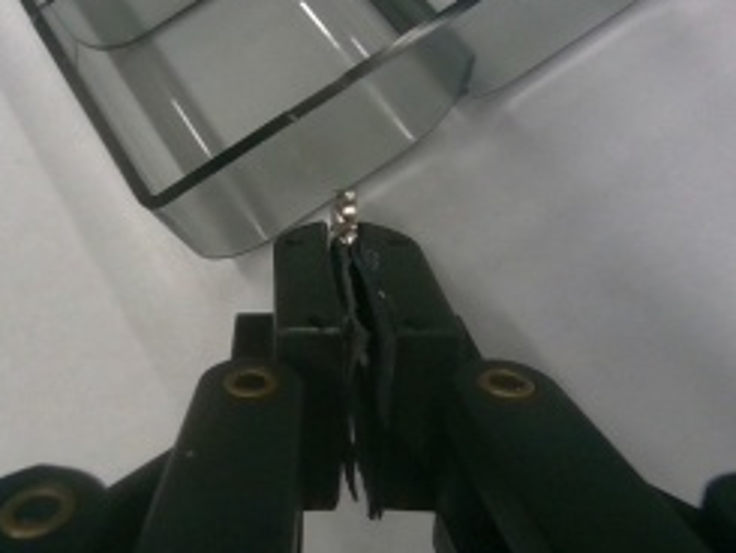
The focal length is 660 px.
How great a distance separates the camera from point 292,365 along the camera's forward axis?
0.078 metres

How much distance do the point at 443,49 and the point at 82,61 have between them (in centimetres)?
9.3

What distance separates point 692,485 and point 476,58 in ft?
0.282

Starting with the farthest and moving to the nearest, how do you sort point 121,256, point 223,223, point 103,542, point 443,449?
point 121,256 → point 223,223 → point 443,449 → point 103,542

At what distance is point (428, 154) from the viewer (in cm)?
14.2

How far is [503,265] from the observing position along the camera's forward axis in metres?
0.137

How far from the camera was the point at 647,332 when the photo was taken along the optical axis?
0.438ft

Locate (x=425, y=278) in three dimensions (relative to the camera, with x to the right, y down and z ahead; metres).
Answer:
(0.007, 0.000, 0.090)

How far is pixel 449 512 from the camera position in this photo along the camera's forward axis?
0.248 feet

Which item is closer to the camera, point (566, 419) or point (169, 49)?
point (566, 419)

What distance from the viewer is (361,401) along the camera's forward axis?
84 millimetres

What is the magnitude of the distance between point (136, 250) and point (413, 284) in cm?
7.6

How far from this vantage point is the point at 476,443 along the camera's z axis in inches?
2.65

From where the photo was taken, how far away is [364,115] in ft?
0.364

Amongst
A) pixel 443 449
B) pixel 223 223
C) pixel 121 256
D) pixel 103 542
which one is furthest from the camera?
pixel 121 256

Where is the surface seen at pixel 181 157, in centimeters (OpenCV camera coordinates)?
(-4.2, -2.7, 14.2)

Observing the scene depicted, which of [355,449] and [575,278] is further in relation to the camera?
[575,278]

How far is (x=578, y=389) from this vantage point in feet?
0.430

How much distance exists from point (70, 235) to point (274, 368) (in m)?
0.087

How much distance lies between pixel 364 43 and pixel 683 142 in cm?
7.0

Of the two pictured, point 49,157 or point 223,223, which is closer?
point 223,223

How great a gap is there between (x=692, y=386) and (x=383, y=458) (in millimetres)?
77

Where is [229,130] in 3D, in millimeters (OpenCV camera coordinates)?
(-31, -33, 143)
